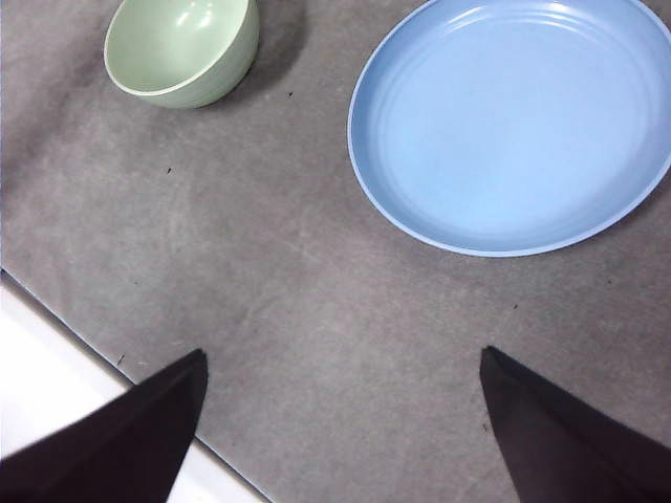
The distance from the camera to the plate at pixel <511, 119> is thirty-one centimetres.
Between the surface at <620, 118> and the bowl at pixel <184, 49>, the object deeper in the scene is the bowl at pixel <184, 49>.
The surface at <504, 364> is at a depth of eleven centimetres.
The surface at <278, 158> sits thirty-seven centimetres from the camera.
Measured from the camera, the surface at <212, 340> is thirty-four centimetres away.
